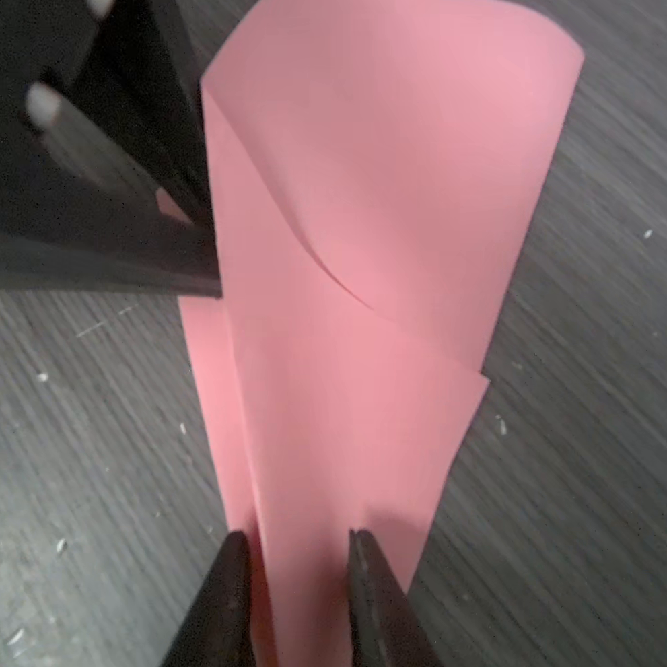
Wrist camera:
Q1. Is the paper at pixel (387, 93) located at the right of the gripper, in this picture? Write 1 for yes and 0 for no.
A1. 1

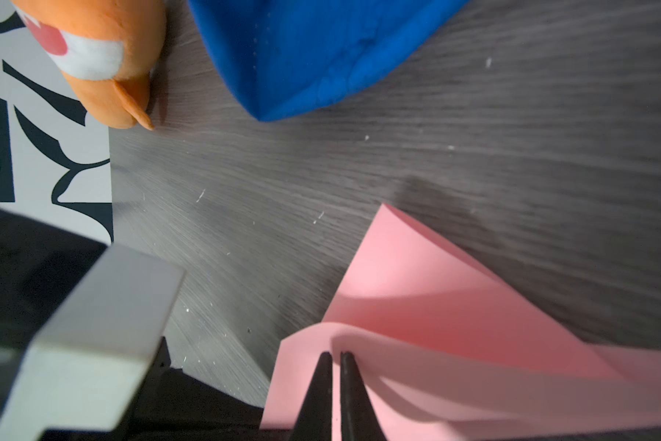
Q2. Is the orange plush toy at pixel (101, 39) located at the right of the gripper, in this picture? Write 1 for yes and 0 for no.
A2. 0

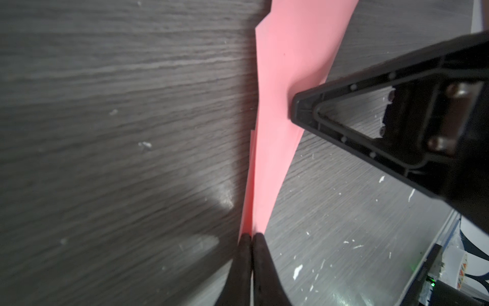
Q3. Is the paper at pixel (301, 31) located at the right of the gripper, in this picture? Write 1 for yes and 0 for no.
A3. 1

